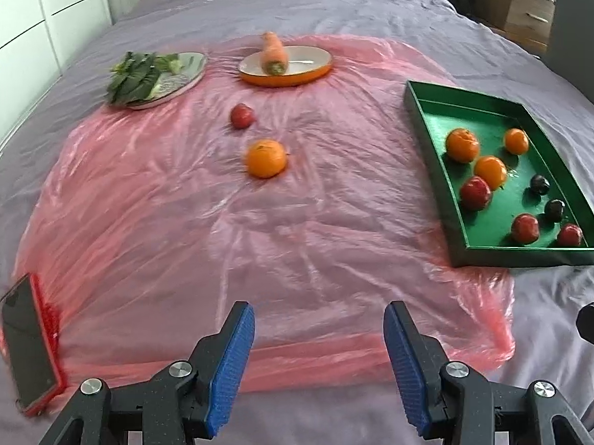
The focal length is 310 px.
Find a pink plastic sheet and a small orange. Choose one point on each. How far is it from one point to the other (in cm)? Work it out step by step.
Pink plastic sheet: at (151, 227), depth ≈ 29.0 cm
Small orange: at (264, 161), depth ≈ 33.1 cm
Gap in the image plane ≈ 13.4 cm
Depth gap = 33.1 − 29.0 = 4.1 cm
Distance = √(gap in the image plane² + depth gap²) = √(13.4² + 4.1²) = 14.0 cm
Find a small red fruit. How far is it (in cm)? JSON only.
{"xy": [474, 193], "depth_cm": 29.3}
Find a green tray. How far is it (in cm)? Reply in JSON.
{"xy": [483, 250], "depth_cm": 24.7}
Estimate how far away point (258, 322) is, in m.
0.235
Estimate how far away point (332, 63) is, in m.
0.510
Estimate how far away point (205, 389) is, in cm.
7.1
